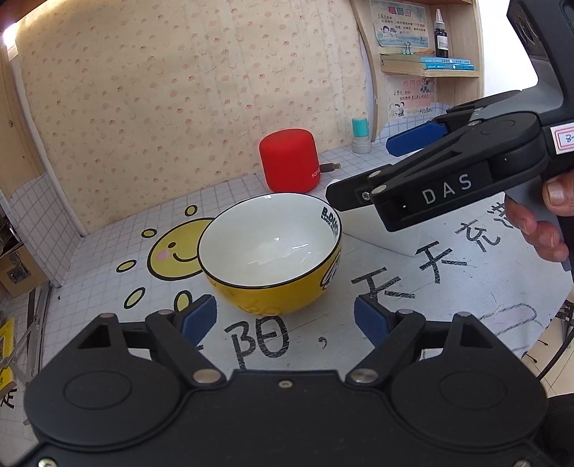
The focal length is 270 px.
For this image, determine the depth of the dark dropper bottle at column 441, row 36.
roughly 29.5 cm

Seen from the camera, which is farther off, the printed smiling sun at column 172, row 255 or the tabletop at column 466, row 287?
the printed smiling sun

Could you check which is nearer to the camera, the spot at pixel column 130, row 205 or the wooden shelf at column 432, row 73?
the wooden shelf at column 432, row 73

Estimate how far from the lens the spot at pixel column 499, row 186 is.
roughly 7.4 cm

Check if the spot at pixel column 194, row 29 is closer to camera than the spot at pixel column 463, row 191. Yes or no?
no

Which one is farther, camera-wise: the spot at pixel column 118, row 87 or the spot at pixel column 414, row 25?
the spot at pixel column 414, row 25

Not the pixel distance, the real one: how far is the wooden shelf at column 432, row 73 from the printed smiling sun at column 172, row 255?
roughly 45.3 cm

